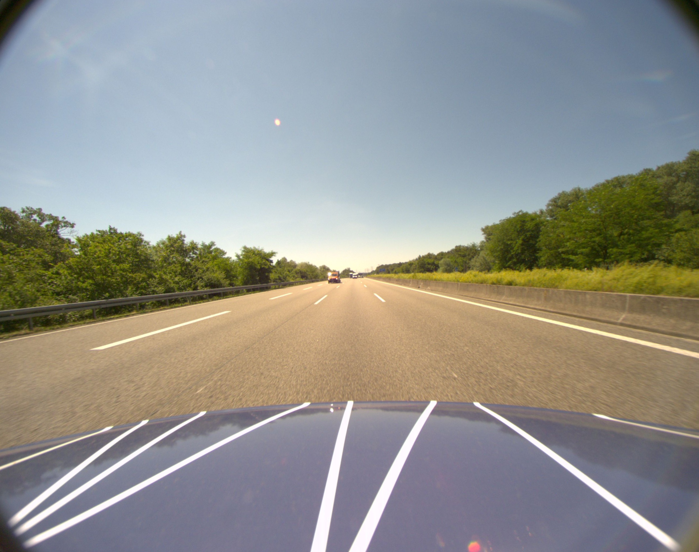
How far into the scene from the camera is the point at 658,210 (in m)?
30.2

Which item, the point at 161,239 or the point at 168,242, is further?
the point at 161,239

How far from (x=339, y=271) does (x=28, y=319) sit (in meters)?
53.1

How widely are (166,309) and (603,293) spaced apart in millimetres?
19031

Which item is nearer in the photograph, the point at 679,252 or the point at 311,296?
the point at 311,296

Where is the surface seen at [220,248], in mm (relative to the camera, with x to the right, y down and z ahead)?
(-16602, -3826, 31218)

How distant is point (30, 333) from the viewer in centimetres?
819

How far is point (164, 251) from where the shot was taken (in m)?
25.2

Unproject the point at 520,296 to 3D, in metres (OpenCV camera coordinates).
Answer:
(7.16, 0.73, 10.37)

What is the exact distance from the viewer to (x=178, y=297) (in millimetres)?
14718

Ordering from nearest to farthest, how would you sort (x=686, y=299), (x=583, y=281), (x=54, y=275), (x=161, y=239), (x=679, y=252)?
(x=686, y=299), (x=583, y=281), (x=54, y=275), (x=161, y=239), (x=679, y=252)

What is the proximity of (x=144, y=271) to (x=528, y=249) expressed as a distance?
5487 cm

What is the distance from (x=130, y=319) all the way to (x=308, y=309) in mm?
7597

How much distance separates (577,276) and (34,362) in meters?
17.2

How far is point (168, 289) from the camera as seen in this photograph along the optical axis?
1664 cm

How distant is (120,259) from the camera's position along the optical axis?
1721 centimetres

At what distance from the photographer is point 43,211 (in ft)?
128

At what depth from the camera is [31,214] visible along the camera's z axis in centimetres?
3807

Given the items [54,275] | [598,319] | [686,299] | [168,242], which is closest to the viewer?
[686,299]

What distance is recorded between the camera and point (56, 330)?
8755 millimetres

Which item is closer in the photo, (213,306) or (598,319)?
(598,319)

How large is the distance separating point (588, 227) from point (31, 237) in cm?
7308

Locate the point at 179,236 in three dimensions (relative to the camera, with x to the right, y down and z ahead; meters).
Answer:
(-17.80, -4.41, 25.53)
